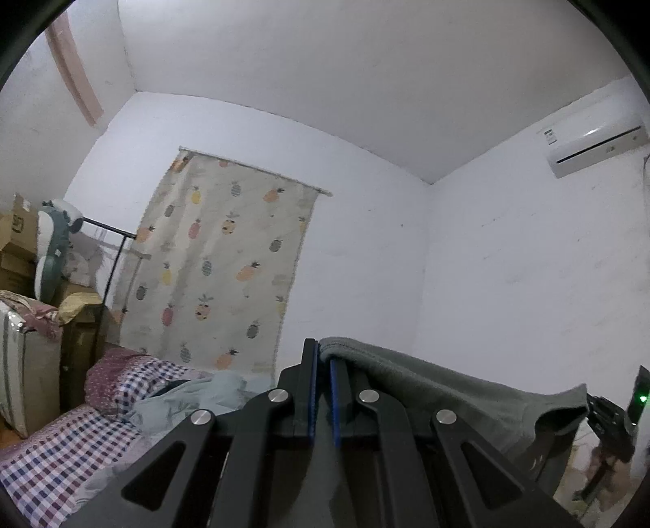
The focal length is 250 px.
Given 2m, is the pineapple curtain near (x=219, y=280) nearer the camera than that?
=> Yes
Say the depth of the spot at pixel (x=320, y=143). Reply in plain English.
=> In camera coordinates, the spot at pixel (x=320, y=143) has a depth of 1.94m.
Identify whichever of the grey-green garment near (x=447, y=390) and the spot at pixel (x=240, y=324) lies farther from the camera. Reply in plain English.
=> Of the grey-green garment near (x=447, y=390) and the spot at pixel (x=240, y=324), the more remote from the camera is the spot at pixel (x=240, y=324).
